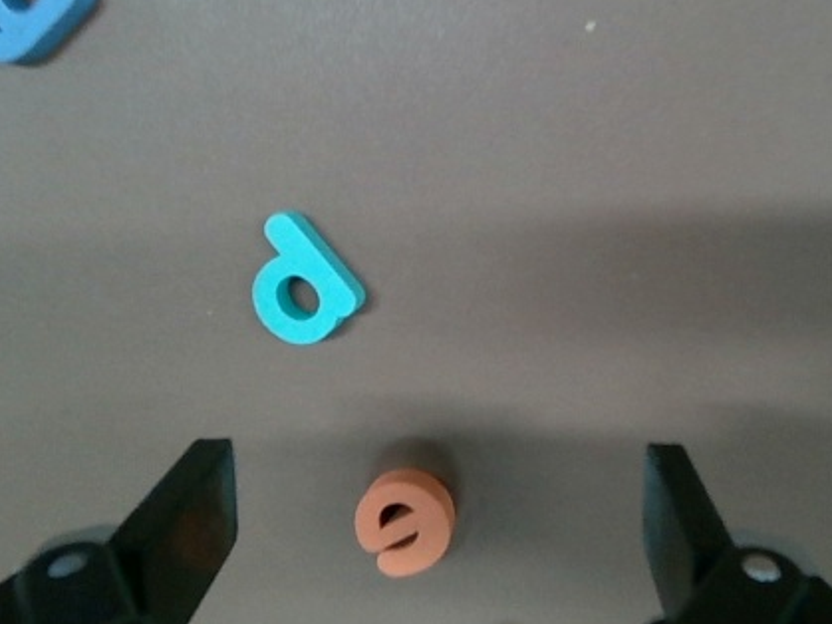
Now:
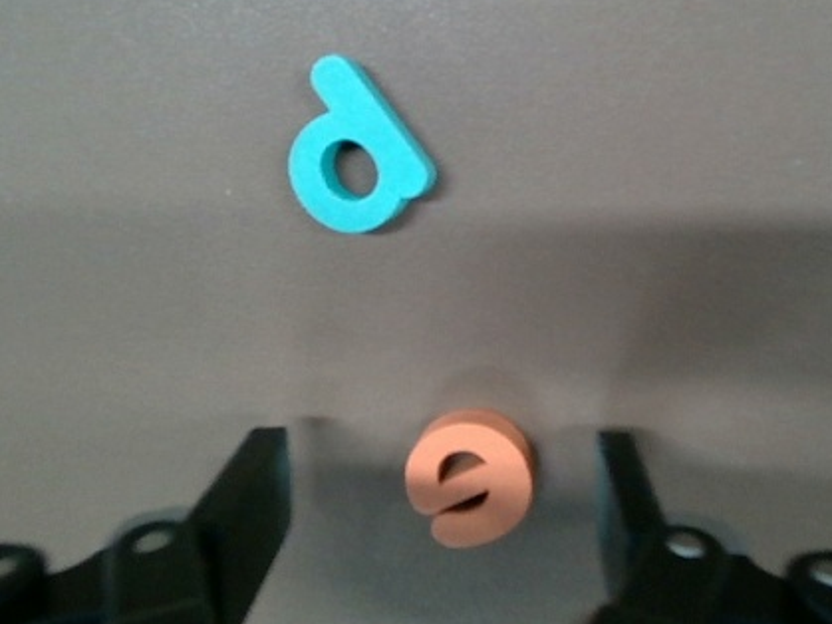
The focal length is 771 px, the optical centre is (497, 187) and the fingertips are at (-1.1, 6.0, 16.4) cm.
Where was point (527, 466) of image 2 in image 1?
[445, 511]
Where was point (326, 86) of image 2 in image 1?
[277, 236]
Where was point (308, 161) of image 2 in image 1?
[266, 292]
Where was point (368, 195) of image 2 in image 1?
[313, 316]
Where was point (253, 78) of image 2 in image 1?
[222, 229]
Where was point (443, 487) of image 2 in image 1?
[384, 531]
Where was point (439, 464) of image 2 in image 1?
[379, 513]
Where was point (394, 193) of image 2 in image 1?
[332, 314]
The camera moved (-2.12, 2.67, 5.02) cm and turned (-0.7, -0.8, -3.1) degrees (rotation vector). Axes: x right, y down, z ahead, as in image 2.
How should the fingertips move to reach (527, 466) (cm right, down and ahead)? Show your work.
In image 1: (445, 511)
Lens distortion: small
With the camera's turn undone = (445, 511) rotated by (0.7, 0.8, 3.1) degrees = (439, 497)
Disparity in x = 439 - 527 = -88 px
Pixels from centre = 439 - 497 = -58 px
Depth = (focal length · move right - pixels from centre · move ahead) / disparity = (771 · (-2.12) - (-58) · 5.02) / (-88) = (-1634.52 - (-291.16)) / (-88) = -1343.36 / (-88) = 15.3 cm
Right of the camera = (x - centre x) · depth / focal length = (527 - 497) · 15.3 / 771 = 0.6 cm
Down from the camera = (y - centre y) · depth / focal length = (466 - 187) · 15.3 / 771 = 5.5 cm
From the fingertips = (right, down, depth) - fingertips = (0.6, 5.5, 15.3) - (-1.1, 6.0, 16.4) = (1.7, -0.5, -1.1) cm
Between the fingers? yes
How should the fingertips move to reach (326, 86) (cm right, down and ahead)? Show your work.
In image 1: (277, 236)
Lens distortion: small
With the camera's turn undone = (277, 236) rotated by (0.7, 0.8, 3.1) degrees = (287, 215)
Disparity in y = 215 - 86 = 129 px
Pixels from centre = 215 - 187 = 28 px
Depth = (focal length · move down - pixels from centre · move ahead) / disparity = (771 · 2.67 - 28 · 5.02) / 129 = (2058.57 - 140.56) / 129 = 1918.01 / 129 = 14.9 cm
Right of the camera = (x - centre x) · depth / focal length = (326 - 497) · 14.9 / 771 = -3.3 cm
Down from the camera = (y - centre y) · depth / focal length = (86 - 187) · 14.9 / 771 = -2.0 cm
From the fingertips = (right, down, depth) - fingertips = (-3.3, -2.0, 14.9) - (-1.1, 6.0, 16.4) = (-2.2, -8.0, -1.5) cm
Between the fingers? no
